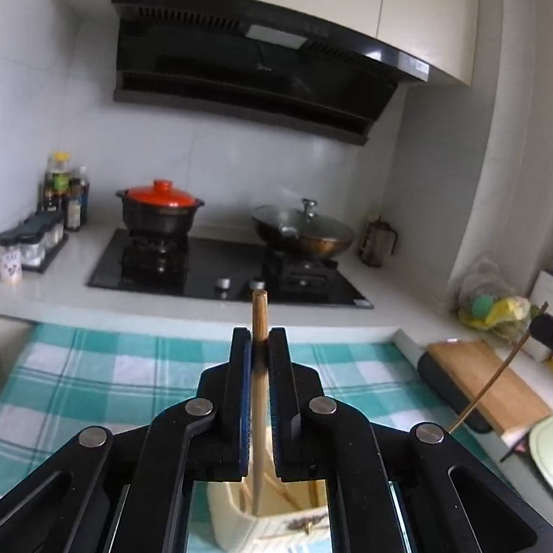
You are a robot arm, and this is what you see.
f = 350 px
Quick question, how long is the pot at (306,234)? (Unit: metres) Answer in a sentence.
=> From one end to the other, the pot at (306,234) is roughly 0.299 metres.
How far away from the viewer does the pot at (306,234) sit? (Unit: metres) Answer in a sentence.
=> The camera sees the pot at (306,234) at a depth of 0.903 metres.
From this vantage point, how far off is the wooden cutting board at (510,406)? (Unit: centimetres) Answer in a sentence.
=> The depth of the wooden cutting board at (510,406) is 52.0 centimetres.
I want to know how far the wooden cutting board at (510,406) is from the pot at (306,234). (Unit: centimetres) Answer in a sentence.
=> The direct distance between the wooden cutting board at (510,406) and the pot at (306,234) works out to 66.5 centimetres.
